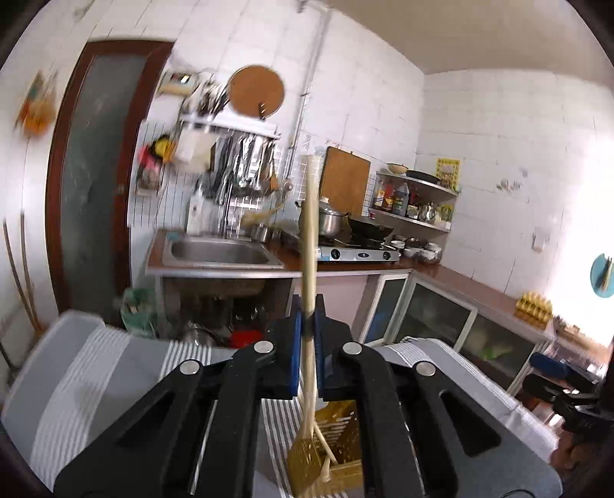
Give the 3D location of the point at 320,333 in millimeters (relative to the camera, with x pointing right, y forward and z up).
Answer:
(6, 90, -36)

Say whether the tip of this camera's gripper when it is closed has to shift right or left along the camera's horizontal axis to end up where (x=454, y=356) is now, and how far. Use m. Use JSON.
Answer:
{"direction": "right", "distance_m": 0.426}

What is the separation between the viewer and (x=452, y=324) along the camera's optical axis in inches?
47.99

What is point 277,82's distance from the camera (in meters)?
1.225

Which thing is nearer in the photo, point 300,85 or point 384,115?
point 300,85

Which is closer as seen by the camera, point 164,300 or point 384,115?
point 164,300

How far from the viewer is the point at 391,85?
5.585ft

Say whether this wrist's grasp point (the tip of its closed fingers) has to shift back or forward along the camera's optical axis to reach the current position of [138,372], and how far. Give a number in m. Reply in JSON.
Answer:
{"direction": "forward", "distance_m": 0.154}

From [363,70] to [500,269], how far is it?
76.21 inches

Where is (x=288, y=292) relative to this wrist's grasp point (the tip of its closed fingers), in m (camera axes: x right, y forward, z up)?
(-0.079, 0.905, -0.176)

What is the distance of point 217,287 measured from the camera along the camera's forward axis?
94.2 centimetres

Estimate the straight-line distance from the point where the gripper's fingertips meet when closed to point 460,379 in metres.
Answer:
0.569

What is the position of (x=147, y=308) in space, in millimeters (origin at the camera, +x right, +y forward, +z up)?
(-850, 1030, -344)

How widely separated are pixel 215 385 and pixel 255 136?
1393 mm

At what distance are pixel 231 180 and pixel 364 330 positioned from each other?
1201 mm

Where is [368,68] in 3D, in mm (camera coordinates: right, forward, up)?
(523, 1537, 1477)

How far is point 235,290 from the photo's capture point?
0.988 meters

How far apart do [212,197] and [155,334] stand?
0.779 metres

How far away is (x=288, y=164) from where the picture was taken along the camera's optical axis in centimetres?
143.7

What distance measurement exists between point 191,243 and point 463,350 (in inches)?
65.45

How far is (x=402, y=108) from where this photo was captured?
1836mm

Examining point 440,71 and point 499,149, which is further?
point 440,71

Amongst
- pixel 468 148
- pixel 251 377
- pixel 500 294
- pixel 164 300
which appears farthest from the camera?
pixel 468 148

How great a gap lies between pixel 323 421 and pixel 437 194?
2.072 meters

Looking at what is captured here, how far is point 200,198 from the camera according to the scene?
3.894 feet

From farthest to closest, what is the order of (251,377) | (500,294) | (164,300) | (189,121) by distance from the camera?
(500,294), (189,121), (164,300), (251,377)

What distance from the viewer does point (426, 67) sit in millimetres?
1729
